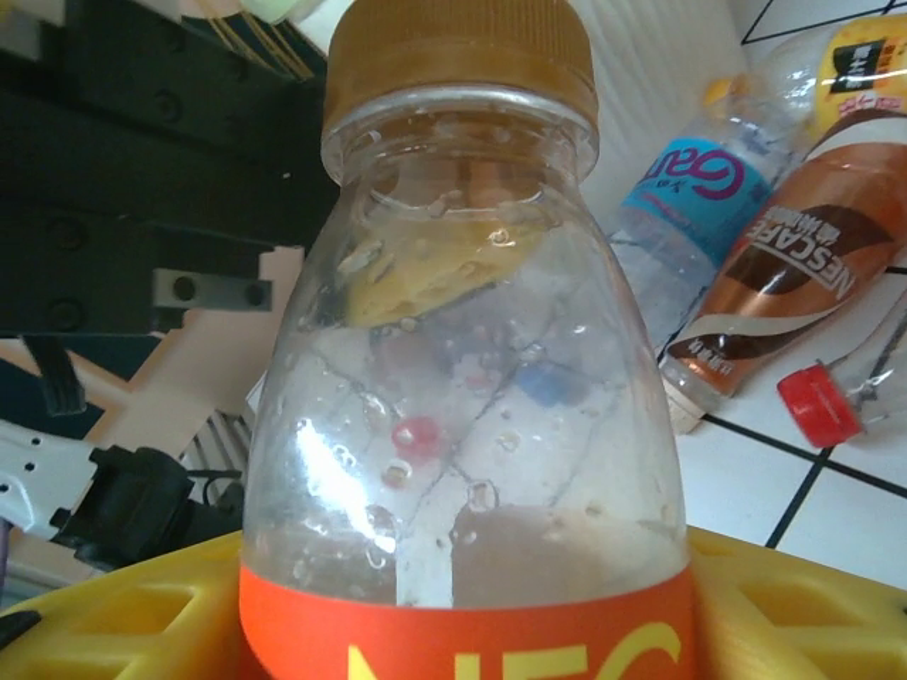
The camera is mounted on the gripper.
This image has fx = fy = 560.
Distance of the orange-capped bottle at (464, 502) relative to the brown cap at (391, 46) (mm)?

59 mm.

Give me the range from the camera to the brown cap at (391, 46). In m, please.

0.073 m.

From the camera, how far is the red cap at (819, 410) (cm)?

21.2 cm.

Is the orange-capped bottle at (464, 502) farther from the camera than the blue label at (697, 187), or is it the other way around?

The blue label.

